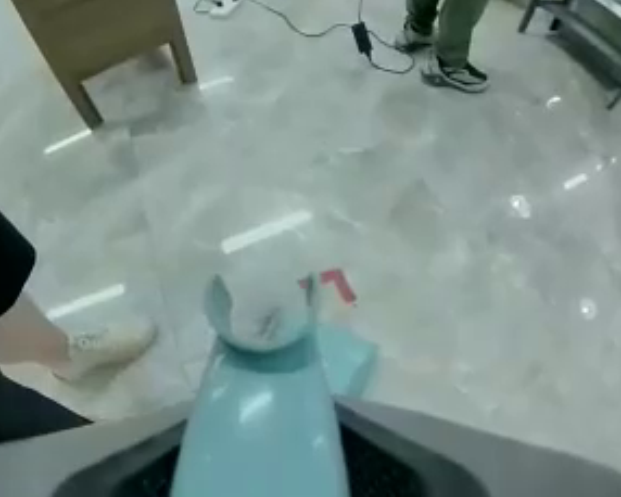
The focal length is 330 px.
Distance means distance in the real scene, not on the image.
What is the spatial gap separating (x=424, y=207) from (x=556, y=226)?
0.437 meters

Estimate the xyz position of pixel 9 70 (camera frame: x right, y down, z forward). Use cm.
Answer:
(-168.7, -100.6, 127.9)

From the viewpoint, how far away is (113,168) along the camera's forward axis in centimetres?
95.7

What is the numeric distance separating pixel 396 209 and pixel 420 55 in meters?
0.823

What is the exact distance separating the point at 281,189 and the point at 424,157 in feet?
1.521

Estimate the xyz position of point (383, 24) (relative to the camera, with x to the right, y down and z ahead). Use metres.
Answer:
(0.363, -1.053, 1.367)

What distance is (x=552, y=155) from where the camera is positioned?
1027mm

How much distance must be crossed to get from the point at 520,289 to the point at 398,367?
399mm

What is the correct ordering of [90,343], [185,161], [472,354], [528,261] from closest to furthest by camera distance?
[90,343]
[472,354]
[528,261]
[185,161]

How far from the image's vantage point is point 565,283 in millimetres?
816

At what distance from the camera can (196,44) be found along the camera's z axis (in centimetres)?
127.9

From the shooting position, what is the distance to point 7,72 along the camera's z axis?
4.181 feet

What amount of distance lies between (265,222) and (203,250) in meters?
0.184

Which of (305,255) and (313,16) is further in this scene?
(313,16)

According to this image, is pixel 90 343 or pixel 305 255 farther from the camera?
pixel 305 255

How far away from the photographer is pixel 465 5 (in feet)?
2.856

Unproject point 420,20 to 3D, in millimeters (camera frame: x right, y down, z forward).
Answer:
(454, -899, 1127)

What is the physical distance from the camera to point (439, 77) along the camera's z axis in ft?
3.660

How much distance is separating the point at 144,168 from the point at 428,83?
108.4 centimetres

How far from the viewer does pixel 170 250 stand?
2.740ft

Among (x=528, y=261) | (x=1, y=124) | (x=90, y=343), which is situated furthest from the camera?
(x=1, y=124)

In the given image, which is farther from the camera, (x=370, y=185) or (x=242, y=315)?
(x=370, y=185)

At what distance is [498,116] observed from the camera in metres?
1.101
